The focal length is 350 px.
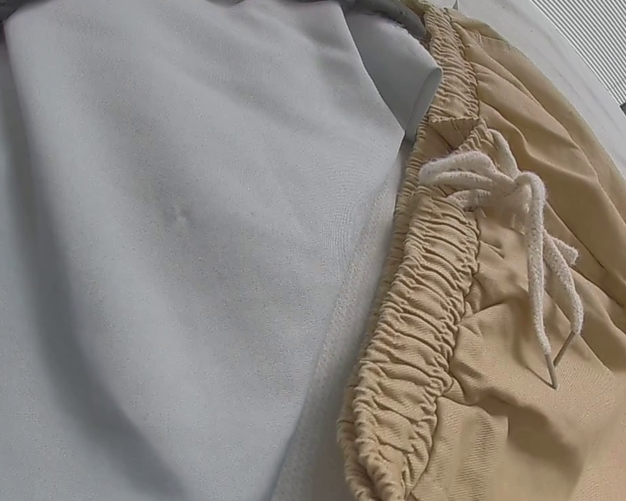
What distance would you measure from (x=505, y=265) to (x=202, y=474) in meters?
0.123

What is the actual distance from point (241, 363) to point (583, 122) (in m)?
0.299

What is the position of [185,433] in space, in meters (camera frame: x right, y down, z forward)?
(-0.029, 0.038, 0.068)

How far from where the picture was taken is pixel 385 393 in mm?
86

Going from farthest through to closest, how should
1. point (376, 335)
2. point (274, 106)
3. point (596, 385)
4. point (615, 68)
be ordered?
point (615, 68) > point (596, 385) > point (274, 106) > point (376, 335)

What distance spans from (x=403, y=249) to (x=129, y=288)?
0.277 feet

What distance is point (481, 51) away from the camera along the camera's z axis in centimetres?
19.7

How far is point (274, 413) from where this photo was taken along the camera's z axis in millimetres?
83

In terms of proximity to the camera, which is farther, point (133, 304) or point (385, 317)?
point (385, 317)

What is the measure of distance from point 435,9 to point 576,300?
19.9cm

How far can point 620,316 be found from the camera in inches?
7.15

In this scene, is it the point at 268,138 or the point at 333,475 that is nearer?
the point at 333,475

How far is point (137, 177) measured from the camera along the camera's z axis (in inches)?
3.20

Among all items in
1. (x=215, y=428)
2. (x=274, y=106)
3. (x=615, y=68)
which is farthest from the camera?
(x=615, y=68)

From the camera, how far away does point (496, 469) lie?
8.9 centimetres

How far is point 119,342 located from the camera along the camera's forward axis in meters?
0.068

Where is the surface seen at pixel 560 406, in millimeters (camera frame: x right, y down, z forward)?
(104, 63, 113)

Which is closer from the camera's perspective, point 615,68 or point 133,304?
point 133,304

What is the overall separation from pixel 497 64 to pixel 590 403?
0.214m

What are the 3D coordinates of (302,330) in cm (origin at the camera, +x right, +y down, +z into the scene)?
(-0.3, 2.2, 9.6)

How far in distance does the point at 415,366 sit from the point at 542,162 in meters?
0.145

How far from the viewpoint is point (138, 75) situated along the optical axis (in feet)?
0.291

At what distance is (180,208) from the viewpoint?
0.086 metres
